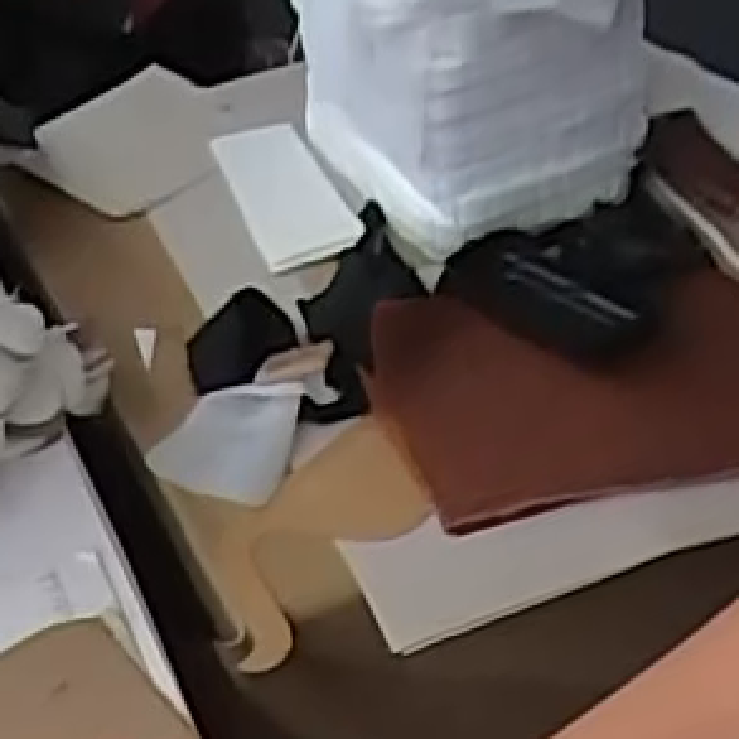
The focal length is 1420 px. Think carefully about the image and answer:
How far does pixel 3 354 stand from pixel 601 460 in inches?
10.75

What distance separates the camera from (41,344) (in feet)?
2.13

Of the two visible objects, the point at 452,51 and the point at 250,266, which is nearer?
the point at 452,51

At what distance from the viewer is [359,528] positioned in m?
0.65

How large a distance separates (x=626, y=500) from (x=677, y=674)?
6.89 inches

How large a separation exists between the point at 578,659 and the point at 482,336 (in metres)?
0.17

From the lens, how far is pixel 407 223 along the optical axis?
30.89 inches

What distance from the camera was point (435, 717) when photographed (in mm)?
672

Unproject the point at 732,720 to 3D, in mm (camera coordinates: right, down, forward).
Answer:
(115, 111, 441)

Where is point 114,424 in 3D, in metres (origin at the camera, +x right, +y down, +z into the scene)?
(-0.127, 0.028, 0.708)

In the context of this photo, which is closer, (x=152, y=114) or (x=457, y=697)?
(x=457, y=697)

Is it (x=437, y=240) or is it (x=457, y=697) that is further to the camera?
(x=437, y=240)

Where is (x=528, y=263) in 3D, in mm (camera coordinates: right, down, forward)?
(85, -56, 767)

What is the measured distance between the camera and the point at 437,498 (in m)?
0.63

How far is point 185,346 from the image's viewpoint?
0.75 meters

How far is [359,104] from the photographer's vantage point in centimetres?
75.3

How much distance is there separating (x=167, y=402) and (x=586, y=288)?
8.75 inches

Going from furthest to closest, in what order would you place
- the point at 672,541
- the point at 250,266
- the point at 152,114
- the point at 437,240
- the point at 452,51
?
the point at 152,114 → the point at 250,266 → the point at 437,240 → the point at 452,51 → the point at 672,541

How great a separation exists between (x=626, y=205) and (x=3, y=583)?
415mm

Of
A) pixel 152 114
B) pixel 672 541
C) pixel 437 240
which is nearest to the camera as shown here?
pixel 672 541

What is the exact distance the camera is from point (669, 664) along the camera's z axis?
0.48 metres

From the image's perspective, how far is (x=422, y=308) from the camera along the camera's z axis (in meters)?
0.72

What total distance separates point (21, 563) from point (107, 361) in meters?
0.14
